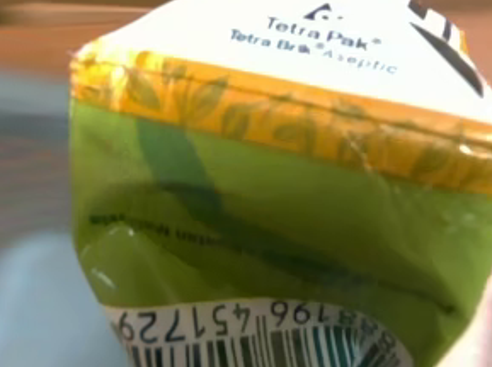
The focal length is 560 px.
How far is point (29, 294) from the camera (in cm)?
46.5
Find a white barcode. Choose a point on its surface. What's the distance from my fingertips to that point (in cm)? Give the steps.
Where the fingertips would meet: at (265, 316), depth ≈ 9.5 cm
White barcode: at (259, 362), depth ≈ 7.0 cm
Forward = object depth - fingertip depth = 7.0 - 9.5 = -2.5 cm
Right of the fingertips ≈ 0.0 cm
Down from the fingertips ≈ -0.3 cm
Distance = √(forward² + right² + down²) = √((-2.5)² + 0.0² + (-0.3)²) = 2.5 cm
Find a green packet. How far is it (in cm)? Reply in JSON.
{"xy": [305, 160], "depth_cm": 6.5}
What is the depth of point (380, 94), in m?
0.068
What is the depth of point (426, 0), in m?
0.561
